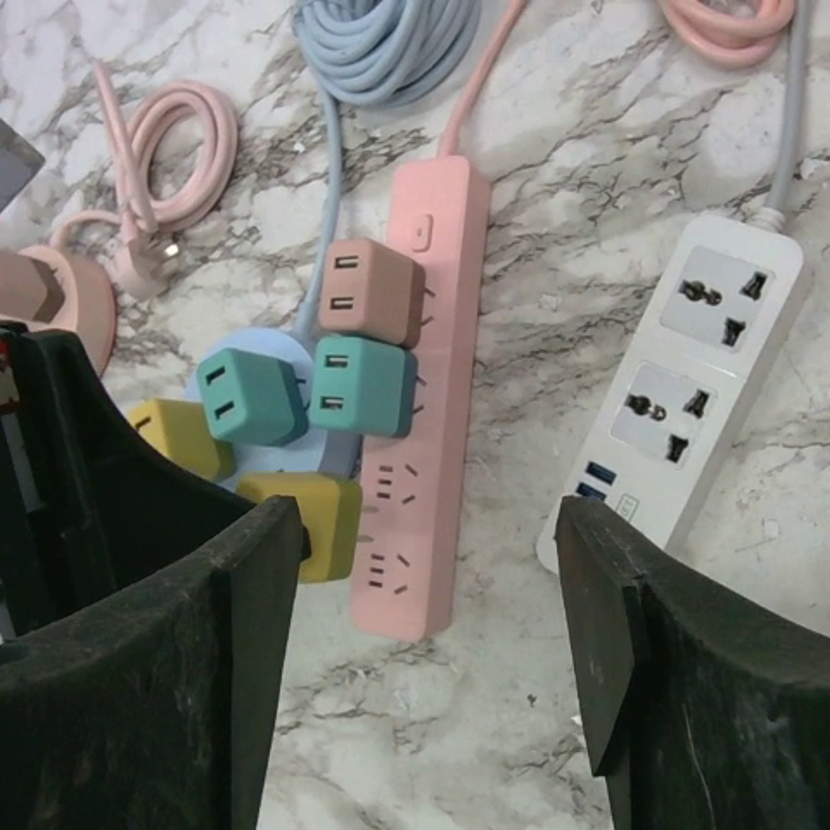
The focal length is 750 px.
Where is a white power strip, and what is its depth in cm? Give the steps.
Pixel: (732, 289)
Endpoints: (616, 377), (734, 435)
Apparent span = sqrt((734 - 616)**2 + (435 - 377)**2) = 131 px
Physical span ~ 5.1 cm
Distance = focal length * physical span / apparent span = 750 * 5.1 / 131 = 29.2 cm
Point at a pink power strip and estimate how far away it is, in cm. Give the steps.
Pixel: (412, 479)
Endpoints: (397, 637), (442, 157)
Apparent span = sqrt((442 - 397)**2 + (637 - 157)**2) = 482 px
Physical span ~ 22.8 cm
Distance = focal length * physical span / apparent span = 750 * 22.8 / 482 = 35.5 cm
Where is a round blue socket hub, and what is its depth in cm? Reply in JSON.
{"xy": [324, 450], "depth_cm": 37.6}
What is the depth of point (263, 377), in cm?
36.1
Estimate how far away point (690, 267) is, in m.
0.296
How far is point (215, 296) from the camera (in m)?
0.462
